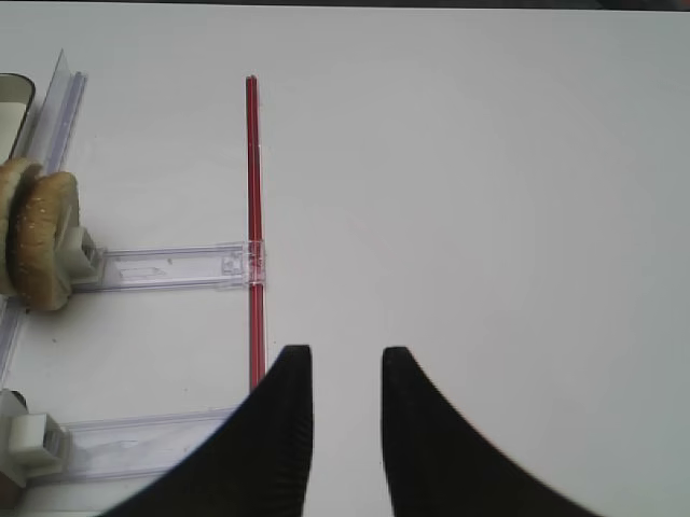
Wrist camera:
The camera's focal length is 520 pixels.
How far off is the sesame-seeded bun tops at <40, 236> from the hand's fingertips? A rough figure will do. 10 in.
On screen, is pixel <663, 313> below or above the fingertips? Above.
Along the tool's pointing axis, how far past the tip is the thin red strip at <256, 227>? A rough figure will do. 12 in.
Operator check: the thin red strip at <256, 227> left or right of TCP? Left.
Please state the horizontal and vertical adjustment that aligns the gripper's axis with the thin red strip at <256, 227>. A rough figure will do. Left by 3 in, down by 3 in.
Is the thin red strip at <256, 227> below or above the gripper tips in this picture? Above.
